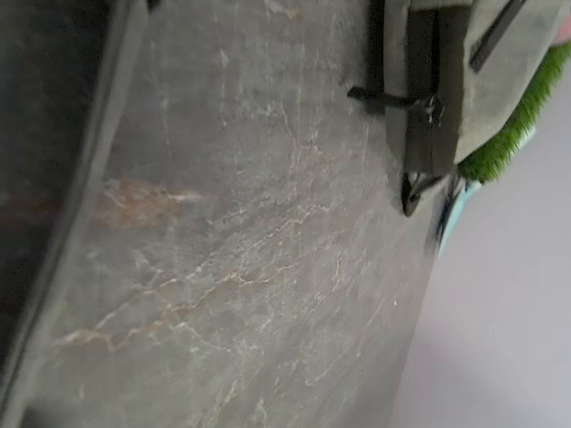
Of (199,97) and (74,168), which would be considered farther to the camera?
(199,97)

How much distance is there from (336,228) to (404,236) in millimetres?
170

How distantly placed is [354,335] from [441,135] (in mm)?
167

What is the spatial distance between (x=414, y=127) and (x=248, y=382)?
0.124 m

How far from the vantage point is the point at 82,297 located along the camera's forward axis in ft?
0.281

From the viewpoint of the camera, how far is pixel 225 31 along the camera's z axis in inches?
4.29

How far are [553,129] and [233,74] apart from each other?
0.599m

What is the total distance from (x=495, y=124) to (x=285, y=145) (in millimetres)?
108

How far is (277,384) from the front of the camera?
7.67 inches

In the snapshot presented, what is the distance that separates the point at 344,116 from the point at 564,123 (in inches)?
20.50

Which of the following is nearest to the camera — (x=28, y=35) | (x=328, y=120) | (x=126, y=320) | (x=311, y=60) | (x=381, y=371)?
(x=28, y=35)

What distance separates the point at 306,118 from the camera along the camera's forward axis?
0.159 metres

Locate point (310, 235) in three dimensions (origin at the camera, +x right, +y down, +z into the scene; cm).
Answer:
(1.1, 1.0, 18.7)

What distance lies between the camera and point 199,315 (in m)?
0.125

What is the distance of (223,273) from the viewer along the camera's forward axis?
131 mm

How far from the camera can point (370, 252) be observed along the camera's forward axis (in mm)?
282

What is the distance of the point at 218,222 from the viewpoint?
0.404ft

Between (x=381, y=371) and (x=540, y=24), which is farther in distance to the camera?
(x=381, y=371)

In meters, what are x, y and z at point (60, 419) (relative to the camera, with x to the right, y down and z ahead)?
(-0.052, 0.044, 0.086)

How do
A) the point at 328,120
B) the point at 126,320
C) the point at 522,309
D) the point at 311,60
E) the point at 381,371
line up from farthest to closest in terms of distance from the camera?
the point at 522,309, the point at 381,371, the point at 328,120, the point at 311,60, the point at 126,320

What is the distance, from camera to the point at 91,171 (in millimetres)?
82

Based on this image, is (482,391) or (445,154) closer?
(445,154)

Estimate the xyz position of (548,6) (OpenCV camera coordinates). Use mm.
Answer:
(112, -82, 192)
